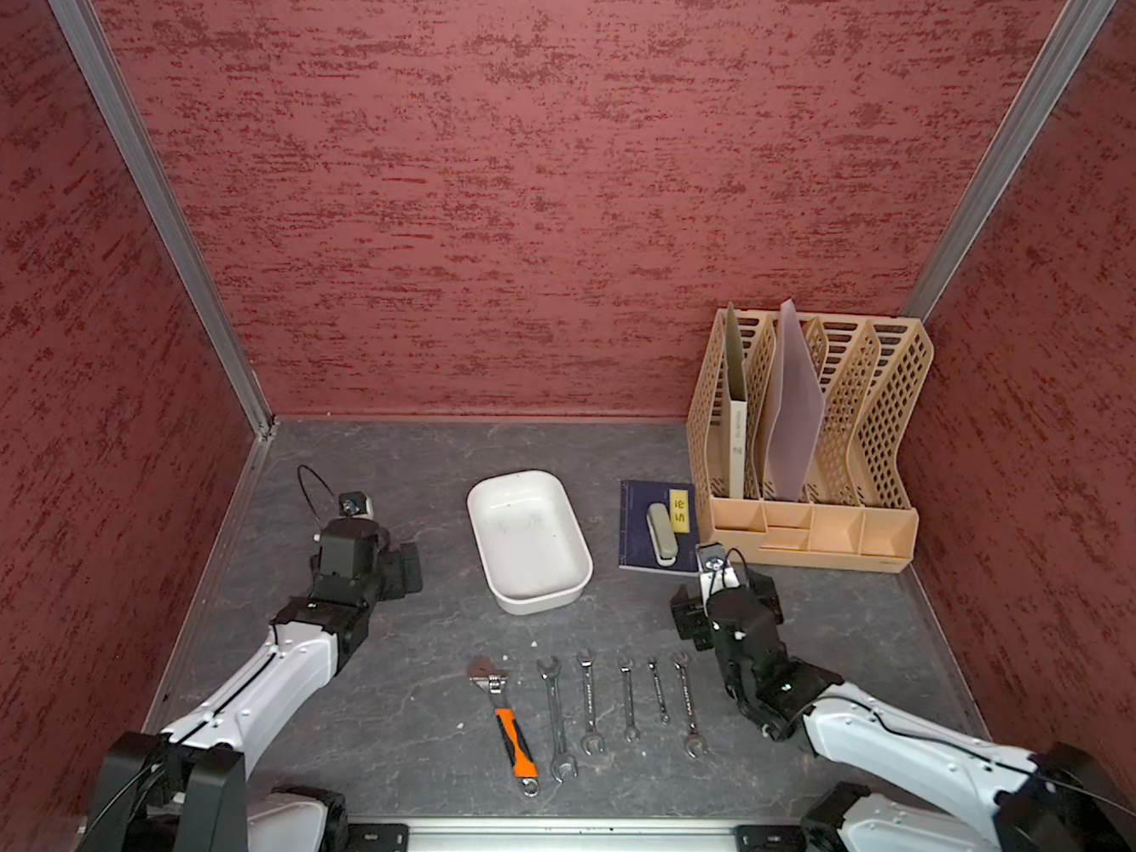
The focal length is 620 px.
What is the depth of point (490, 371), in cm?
117.9
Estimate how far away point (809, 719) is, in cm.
59.7
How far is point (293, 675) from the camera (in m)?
0.545
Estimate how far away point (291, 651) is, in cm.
56.7
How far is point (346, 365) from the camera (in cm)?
117.2
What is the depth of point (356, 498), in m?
0.794
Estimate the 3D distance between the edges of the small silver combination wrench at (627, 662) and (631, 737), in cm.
10.3
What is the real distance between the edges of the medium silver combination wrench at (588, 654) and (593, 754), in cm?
13.6
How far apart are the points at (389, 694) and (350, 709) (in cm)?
5.5
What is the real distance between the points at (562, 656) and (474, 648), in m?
0.134
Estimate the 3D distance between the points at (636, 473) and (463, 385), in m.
0.374
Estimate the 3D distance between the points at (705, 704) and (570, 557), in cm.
30.2
